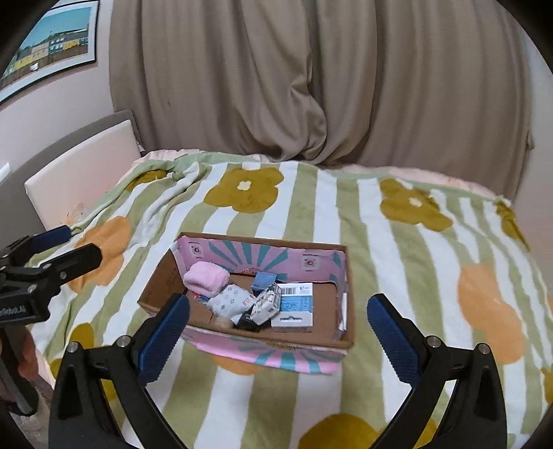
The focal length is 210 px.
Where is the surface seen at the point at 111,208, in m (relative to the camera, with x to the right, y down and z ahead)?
(-0.479, -0.055, 0.512)

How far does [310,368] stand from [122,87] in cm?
132.9

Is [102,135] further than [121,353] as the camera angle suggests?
Yes

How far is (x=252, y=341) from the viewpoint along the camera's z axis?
0.23 metres

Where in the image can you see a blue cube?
(264, 280)

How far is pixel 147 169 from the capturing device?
2.047ft

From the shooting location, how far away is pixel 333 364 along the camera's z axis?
0.26m

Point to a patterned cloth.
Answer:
[229, 301]

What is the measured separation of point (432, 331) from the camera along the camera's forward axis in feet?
0.83

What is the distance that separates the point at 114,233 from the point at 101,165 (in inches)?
16.32

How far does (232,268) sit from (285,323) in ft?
0.46

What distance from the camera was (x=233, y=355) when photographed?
0.28 metres

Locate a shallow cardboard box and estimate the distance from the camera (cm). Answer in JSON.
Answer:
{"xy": [263, 349], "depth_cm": 24.7}

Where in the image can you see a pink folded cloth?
[207, 276]

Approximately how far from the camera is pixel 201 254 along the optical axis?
1.203 ft

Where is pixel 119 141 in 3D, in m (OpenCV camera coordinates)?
(-0.660, -0.373, 0.712)

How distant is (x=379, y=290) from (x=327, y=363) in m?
0.17

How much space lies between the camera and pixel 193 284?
352mm

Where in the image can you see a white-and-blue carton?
[293,306]

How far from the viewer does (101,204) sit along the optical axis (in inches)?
20.18
